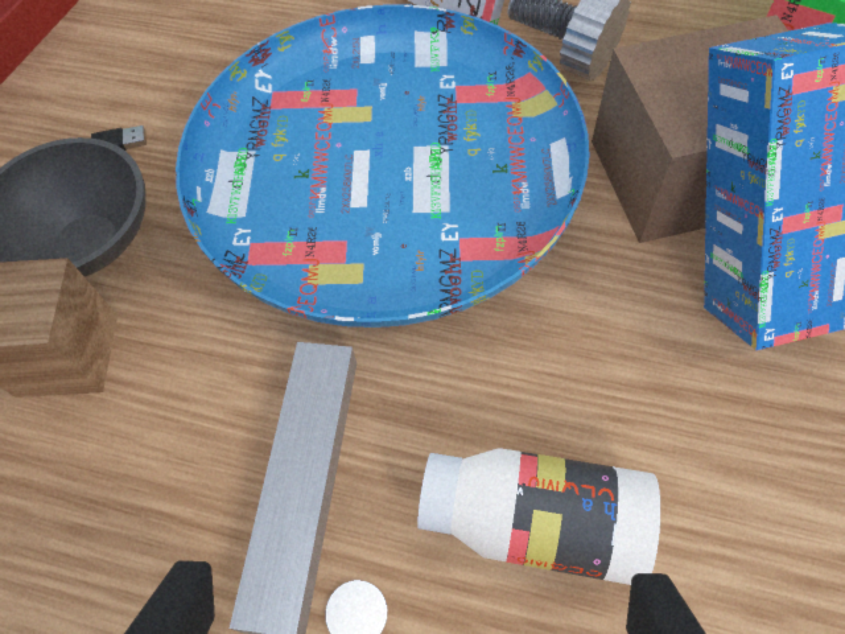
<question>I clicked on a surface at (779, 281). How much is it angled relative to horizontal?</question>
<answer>56°</answer>
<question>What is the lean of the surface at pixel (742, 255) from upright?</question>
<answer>0°</answer>
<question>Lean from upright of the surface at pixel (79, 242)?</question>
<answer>90°</answer>
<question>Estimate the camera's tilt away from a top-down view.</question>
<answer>29°</answer>
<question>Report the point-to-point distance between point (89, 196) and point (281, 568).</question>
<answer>232mm</answer>
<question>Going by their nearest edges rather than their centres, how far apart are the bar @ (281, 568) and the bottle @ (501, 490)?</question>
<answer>41mm</answer>
